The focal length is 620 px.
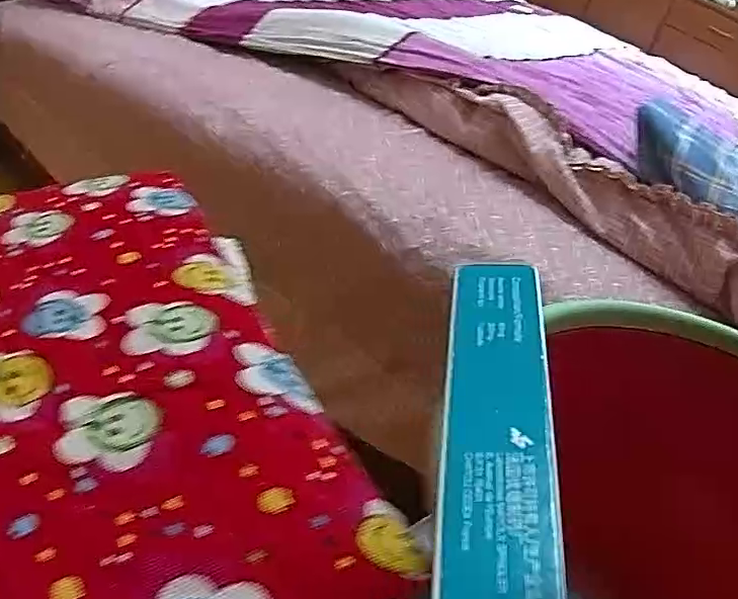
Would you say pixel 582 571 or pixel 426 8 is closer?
pixel 582 571

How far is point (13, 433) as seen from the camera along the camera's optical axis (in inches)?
7.79

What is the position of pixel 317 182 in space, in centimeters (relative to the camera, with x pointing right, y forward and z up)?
(-5.9, 67.6, 12.9)

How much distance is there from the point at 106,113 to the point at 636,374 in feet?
3.007

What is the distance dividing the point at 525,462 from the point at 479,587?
0.93 inches

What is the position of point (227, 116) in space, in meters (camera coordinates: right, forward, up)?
(-0.191, 0.783, 0.244)

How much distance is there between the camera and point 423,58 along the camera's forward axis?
0.810 m

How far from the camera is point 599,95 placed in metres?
0.985

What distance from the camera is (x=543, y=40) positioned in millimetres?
1382

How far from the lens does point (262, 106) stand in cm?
80.1

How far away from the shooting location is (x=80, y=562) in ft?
0.533

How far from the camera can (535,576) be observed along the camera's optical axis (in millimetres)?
81

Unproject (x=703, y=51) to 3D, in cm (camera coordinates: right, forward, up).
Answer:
(138.8, 236.7, 121.1)

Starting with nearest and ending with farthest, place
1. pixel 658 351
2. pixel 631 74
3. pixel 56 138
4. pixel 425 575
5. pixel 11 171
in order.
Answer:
pixel 425 575, pixel 658 351, pixel 56 138, pixel 631 74, pixel 11 171

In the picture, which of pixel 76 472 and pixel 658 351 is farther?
pixel 658 351

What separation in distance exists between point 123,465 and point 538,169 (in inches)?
22.45

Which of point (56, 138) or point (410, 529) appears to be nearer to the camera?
point (410, 529)

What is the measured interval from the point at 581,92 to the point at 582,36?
33.75 inches

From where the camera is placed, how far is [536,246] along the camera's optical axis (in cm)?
58.8

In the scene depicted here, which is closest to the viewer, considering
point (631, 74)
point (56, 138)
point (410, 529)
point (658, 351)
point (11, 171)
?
point (410, 529)

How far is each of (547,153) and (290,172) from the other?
0.924 ft

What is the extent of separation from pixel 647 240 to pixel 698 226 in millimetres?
54

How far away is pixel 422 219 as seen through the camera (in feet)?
2.029
